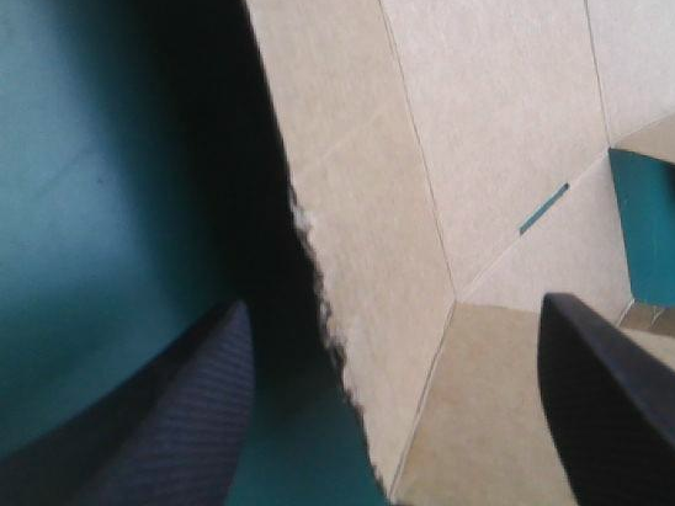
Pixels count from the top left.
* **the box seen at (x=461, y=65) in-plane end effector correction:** right: 1.1in, up: 1.1in
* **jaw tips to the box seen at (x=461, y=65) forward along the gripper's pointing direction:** 5.7in
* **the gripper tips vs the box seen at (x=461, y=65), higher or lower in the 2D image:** lower
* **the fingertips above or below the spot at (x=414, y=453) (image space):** above
